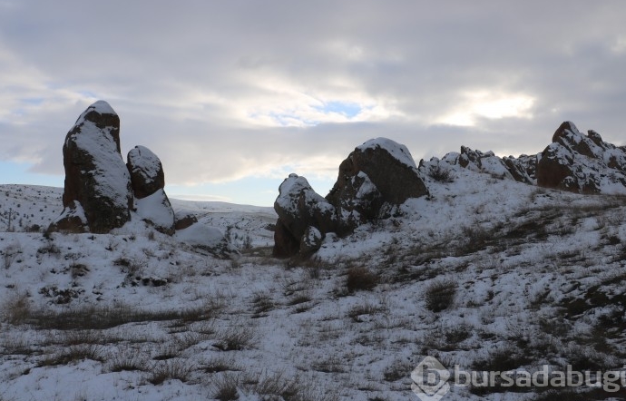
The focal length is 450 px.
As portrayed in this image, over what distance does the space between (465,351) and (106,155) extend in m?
20.9

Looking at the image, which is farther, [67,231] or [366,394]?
[67,231]

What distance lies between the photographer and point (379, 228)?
23.6m

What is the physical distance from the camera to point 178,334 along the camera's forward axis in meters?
9.40

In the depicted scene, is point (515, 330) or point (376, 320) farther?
point (376, 320)

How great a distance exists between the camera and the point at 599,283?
967 cm

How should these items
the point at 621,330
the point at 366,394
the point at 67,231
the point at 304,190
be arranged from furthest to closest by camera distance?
the point at 304,190 > the point at 67,231 > the point at 621,330 > the point at 366,394

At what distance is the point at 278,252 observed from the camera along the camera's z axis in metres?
27.1

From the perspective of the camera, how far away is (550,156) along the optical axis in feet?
117

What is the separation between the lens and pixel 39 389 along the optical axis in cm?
557

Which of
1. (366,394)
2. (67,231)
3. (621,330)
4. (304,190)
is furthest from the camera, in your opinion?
(304,190)

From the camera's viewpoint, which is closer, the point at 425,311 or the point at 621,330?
the point at 621,330

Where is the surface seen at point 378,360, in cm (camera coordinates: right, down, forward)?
(118, 288, 813)

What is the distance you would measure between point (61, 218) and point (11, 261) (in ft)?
23.6

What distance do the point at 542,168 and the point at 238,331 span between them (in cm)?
3362

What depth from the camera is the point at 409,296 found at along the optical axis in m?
12.3

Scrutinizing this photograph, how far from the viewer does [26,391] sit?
5.54 meters

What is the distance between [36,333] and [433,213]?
19081 millimetres

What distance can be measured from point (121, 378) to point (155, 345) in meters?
2.47

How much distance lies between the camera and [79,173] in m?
22.5

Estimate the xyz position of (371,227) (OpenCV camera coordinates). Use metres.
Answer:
(3.10, 1.42, 23.85)

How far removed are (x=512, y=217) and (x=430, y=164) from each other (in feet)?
30.8

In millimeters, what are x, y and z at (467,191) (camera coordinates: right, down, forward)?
(9057, -502, 26241)
